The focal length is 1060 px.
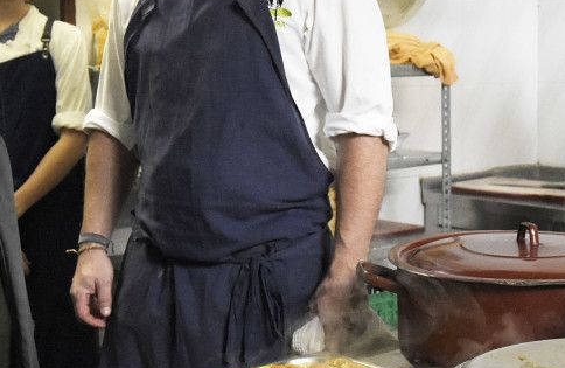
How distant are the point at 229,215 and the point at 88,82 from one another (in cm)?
137

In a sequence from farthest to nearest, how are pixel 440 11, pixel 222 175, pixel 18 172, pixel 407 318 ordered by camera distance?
1. pixel 440 11
2. pixel 18 172
3. pixel 222 175
4. pixel 407 318

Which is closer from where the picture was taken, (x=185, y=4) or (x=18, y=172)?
(x=185, y=4)

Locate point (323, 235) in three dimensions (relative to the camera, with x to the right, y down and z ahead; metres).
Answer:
(0.08, 0.10, 2.12)

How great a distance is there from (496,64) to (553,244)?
3092 mm

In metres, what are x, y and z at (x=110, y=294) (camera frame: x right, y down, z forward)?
(-0.35, 0.23, 2.20)

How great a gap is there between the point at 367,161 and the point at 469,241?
1.86 feet

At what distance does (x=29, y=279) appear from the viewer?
3.30m

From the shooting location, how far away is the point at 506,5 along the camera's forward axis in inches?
177

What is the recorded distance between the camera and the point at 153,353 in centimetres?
209

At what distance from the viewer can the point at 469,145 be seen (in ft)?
14.5

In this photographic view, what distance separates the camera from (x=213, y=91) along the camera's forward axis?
203 cm

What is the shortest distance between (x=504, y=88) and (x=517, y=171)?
1.17ft

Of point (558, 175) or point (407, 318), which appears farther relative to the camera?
point (558, 175)

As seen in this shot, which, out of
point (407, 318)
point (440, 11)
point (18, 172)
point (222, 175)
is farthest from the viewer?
point (440, 11)

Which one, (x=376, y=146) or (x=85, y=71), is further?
(x=85, y=71)

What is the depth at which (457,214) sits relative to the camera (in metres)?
4.16

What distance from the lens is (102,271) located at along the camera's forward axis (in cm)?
219

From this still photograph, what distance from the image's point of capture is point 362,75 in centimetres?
207

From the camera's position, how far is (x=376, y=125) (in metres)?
2.07

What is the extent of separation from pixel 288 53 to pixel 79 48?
4.42 ft

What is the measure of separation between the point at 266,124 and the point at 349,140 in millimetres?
172

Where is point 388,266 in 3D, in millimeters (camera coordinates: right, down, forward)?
(152, 119, 1529)
